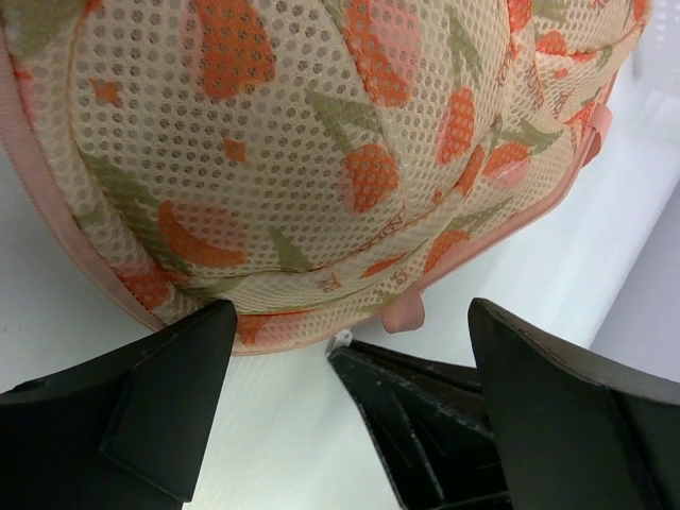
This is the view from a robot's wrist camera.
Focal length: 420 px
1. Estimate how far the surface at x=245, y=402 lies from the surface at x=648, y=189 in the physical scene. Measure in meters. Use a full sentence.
The distance of the surface at x=648, y=189 from the surface at x=245, y=402 is about 0.617 m.
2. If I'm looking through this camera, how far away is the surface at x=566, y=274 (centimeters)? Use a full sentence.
Looking through the camera, the surface at x=566, y=274 is about 43.9 cm away.
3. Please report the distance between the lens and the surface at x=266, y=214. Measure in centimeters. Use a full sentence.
The camera sees the surface at x=266, y=214 at a depth of 11.5 cm.
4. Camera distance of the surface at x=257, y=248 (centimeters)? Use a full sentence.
The z-distance from the camera to the surface at x=257, y=248 is 12.0 cm.
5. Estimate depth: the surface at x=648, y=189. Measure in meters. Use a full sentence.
The distance between the lens and the surface at x=648, y=189 is 0.562 m.
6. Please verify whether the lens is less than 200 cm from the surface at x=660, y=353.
Yes
